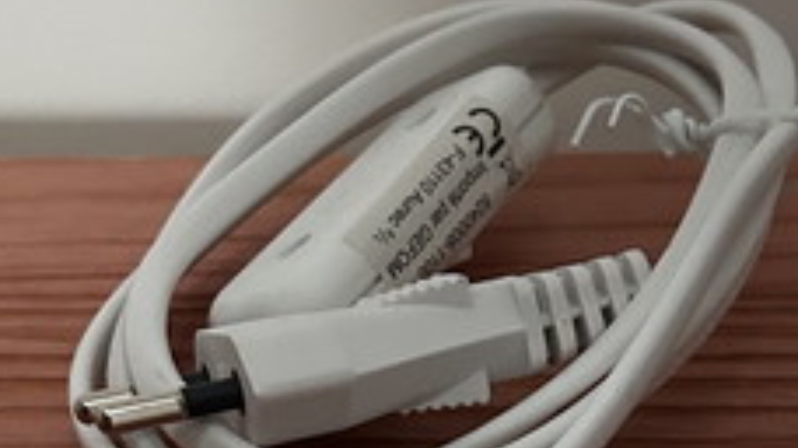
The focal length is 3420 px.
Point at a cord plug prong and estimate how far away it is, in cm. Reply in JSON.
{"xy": [162, 404], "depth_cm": 33.5}
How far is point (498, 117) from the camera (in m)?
0.36
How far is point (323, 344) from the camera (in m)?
0.34
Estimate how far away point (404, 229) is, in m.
0.35
